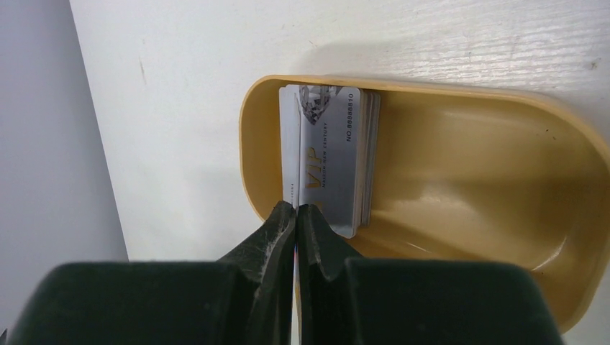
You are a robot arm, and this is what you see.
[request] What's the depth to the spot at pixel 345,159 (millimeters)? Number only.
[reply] 161
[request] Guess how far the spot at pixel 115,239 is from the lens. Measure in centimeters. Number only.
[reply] 69
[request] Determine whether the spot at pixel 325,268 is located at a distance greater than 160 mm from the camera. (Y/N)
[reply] N
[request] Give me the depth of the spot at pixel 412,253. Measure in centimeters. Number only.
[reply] 18
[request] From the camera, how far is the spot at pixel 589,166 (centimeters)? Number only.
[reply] 12
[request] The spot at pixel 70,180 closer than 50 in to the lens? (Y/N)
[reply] Y
